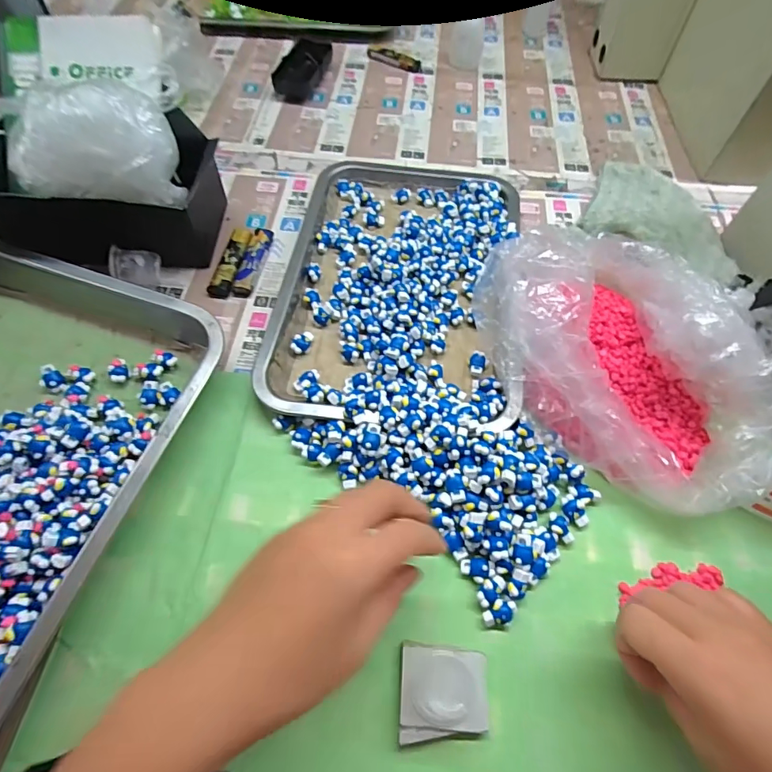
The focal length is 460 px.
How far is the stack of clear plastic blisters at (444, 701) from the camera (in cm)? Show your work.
Endpoints: (409, 641), (409, 746)
True size: about 6.0 cm
Size in the image = 746 - 641 = 105 px
Distance = focal length * true size / size in the image = 460 * 6.0 / 105 = 26.3 cm
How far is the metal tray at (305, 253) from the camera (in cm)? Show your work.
Endpoints: (481, 173), (264, 408)
True size: about 29.4 cm
Size in the image = sqrt((481 - 264)^2 + (408 - 173)^2) = 320 px
Distance = focal length * true size / size in the image = 460 * 29.4 / 320 = 42.3 cm
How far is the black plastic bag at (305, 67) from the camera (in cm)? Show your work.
Endpoints: (324, 42), (284, 101)
True size: about 9.4 cm
Size in the image = sqrt((324 - 284)^2 + (101 - 42)^2) = 71 px
Distance = focal length * true size / size in the image = 460 * 9.4 / 71 = 60.9 cm
